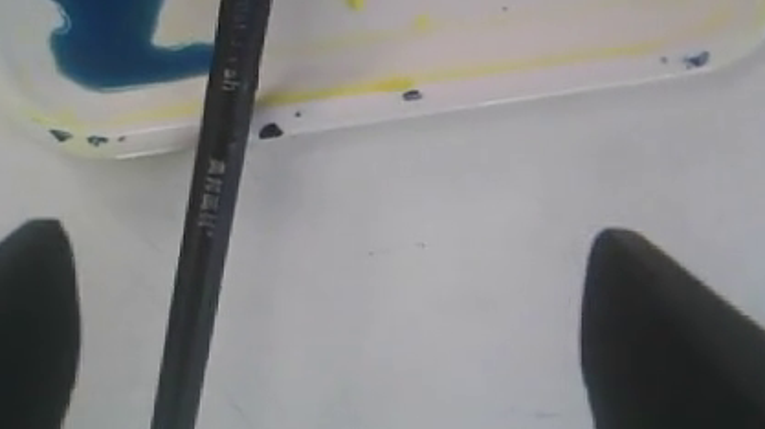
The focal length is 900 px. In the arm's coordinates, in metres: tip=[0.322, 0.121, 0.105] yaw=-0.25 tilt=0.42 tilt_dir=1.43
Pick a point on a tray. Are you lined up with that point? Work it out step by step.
Tray: at (479, 57)
Where the gripper would land: (341, 254)
Offset right in the picture ≈ 0.034 m
Offset up in the picture ≈ 0.050 m
Picture right, in the arm's axes = (cos(yaw), sin(yaw)) = (cos(-0.25), sin(-0.25)) = (0.969, -0.247)
Picture up, in the arm's axes = (-sin(yaw), cos(yaw)) = (0.247, 0.969)
Move = offset right * picture right + offset up * picture up = 0.034 * (0.969, -0.247) + 0.050 * (0.247, 0.969) = (0.045, 0.040) m
Goal = tip + move = (0.322, 0.121) + (0.045, 0.040) = (0.367, 0.161) m
Length of the move = sqrt(0.045^2 + 0.040^2) = 0.060 m
Lined up (within 0.02 m)? 0.060 >= 0.02, so no
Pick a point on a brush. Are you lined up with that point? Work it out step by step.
Brush: at (213, 158)
Where the gripper would land: (341, 254)
Offset right in the picture ≈ -0.031 m
Offset up in the picture ≈ 0.023 m
Picture right, in the arm's axes = (cos(yaw), sin(yaw)) = (cos(-0.25), sin(-0.25)) = (0.969, -0.247)
Picture up, in the arm's axes = (-sin(yaw), cos(yaw)) = (0.247, 0.969)
Move = offset right * picture right + offset up * picture up = -0.031 * (0.969, -0.247) + 0.023 * (0.247, 0.969) = (-0.024, 0.030) m
Goal = tip + move = (0.322, 0.121) + (-0.024, 0.030) = (0.298, 0.151) m
Length of the move = sqrt((-0.024)^2 + 0.030^2) = 0.038 m
Lined up (within 0.02 m)? 0.038 >= 0.02, so no
